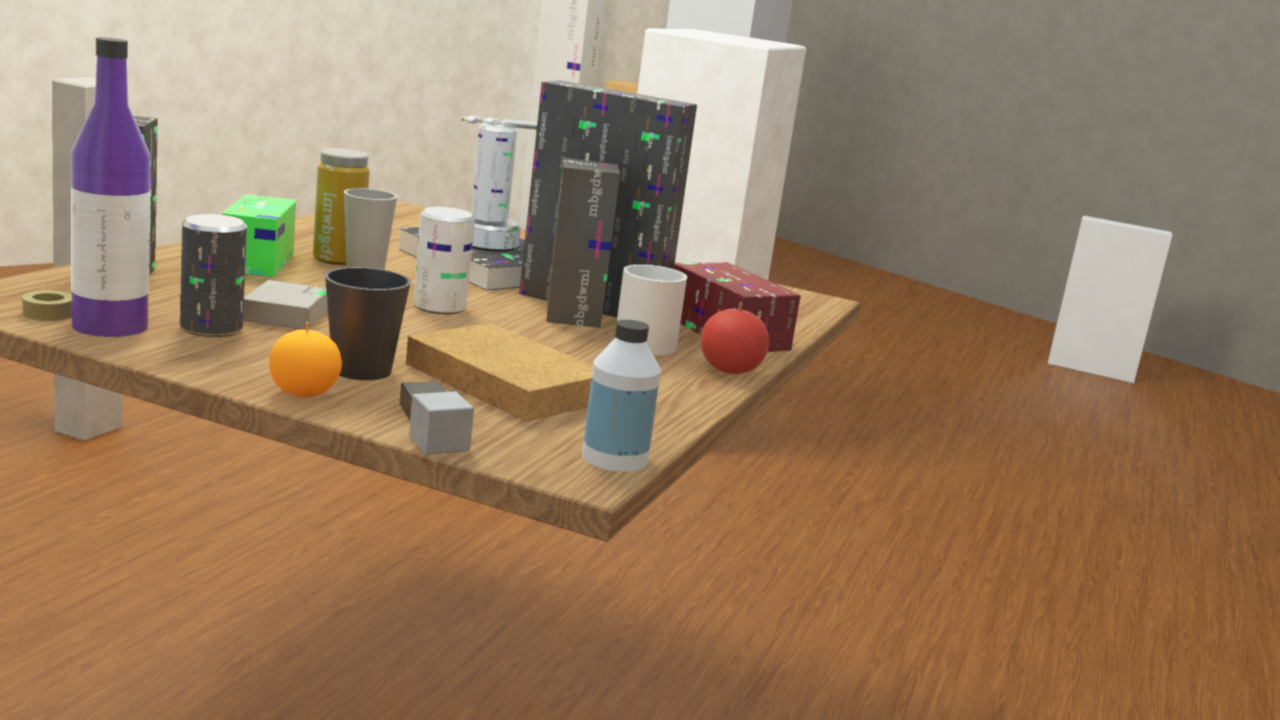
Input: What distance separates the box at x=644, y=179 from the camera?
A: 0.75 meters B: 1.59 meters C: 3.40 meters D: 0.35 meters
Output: B
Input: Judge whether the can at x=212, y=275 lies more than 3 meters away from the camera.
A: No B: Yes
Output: A
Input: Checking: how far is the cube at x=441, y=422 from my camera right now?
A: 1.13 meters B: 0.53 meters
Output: A
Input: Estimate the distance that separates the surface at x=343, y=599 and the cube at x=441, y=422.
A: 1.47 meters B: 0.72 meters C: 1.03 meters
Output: C
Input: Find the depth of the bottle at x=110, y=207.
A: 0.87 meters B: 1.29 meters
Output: B
